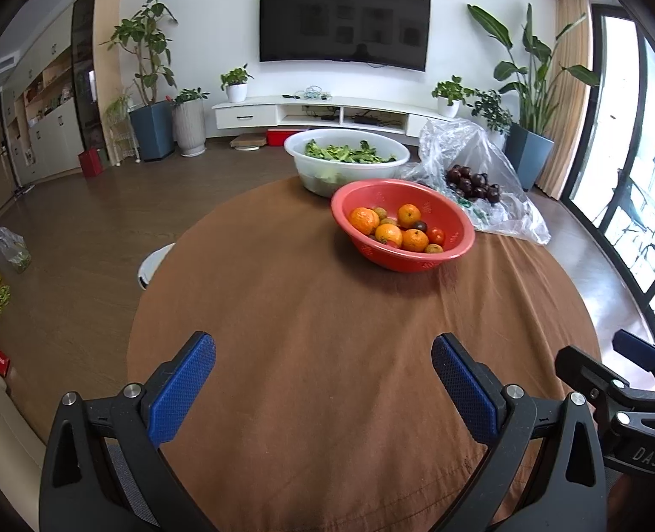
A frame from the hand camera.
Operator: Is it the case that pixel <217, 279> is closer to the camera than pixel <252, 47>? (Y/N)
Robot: Y.
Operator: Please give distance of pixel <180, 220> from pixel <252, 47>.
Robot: 1.574 meters.
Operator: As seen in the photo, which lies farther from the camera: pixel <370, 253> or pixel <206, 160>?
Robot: Pixel <206, 160>.
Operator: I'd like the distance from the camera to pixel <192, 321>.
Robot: 0.259 meters.
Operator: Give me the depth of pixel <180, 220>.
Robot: 1.245 meters.
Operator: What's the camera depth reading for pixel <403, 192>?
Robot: 0.404 meters.
